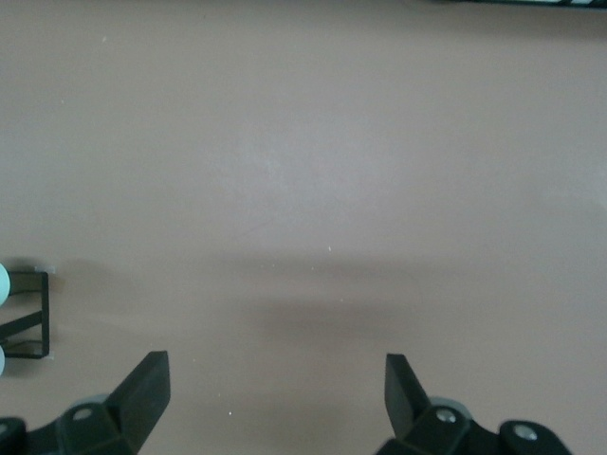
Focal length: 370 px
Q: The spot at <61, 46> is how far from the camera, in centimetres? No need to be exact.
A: 53 cm
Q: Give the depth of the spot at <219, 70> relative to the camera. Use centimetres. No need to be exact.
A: 54 cm
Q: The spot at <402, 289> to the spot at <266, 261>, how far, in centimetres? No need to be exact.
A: 21 cm
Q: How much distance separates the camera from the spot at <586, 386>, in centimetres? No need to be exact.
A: 56 cm
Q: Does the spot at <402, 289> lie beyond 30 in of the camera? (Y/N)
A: N
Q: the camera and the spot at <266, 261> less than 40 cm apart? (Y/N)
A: N
